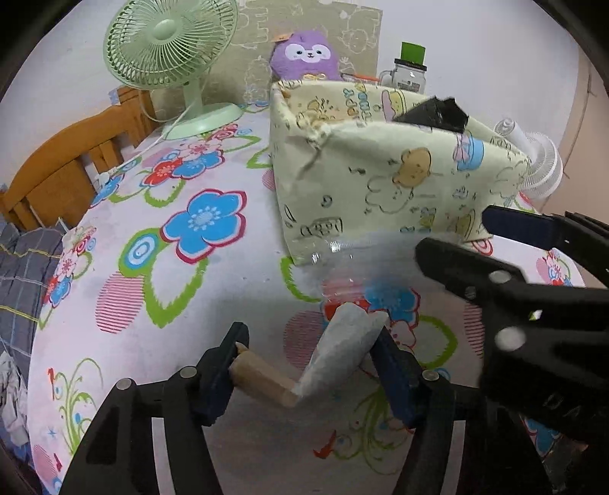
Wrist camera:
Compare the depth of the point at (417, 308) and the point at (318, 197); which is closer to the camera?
the point at (318, 197)
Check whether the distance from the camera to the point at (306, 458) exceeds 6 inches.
nope
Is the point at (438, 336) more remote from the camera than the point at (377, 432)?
yep
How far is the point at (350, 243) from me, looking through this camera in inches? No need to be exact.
5 inches
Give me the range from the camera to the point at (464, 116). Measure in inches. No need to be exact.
4 inches
